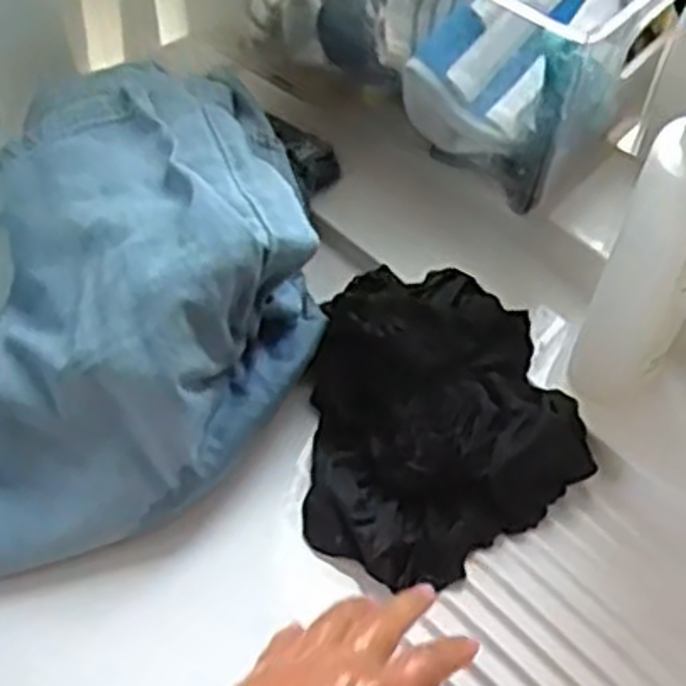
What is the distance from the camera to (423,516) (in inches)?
21.70

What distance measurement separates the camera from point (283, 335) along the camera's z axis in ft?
1.955

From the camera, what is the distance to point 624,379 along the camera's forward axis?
0.595m

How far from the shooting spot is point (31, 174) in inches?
25.22

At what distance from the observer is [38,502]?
1.743 feet

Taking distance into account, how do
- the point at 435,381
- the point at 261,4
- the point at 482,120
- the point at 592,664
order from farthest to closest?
the point at 261,4
the point at 482,120
the point at 435,381
the point at 592,664

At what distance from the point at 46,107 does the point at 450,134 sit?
272mm

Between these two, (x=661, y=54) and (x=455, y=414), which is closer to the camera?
(x=455, y=414)

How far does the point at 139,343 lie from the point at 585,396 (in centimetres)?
27.2

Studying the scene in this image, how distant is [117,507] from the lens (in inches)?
20.79

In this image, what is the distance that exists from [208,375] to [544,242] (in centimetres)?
32.4

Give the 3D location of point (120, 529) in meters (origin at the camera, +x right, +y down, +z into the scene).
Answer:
(-0.119, 0.101, 0.531)

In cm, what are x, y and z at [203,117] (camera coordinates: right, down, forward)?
(-9.0, -14.5, 67.3)

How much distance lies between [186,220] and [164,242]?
0.74 inches

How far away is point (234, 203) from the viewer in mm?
565

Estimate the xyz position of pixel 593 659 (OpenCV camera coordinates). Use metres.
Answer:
(0.140, 0.176, 0.529)

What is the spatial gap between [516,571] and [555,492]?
0.053 meters

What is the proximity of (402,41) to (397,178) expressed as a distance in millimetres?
109

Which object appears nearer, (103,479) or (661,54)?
(103,479)

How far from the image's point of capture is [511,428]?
57.0 cm

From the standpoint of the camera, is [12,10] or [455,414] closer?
[455,414]

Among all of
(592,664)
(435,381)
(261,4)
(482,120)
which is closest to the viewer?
(592,664)

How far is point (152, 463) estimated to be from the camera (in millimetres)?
522
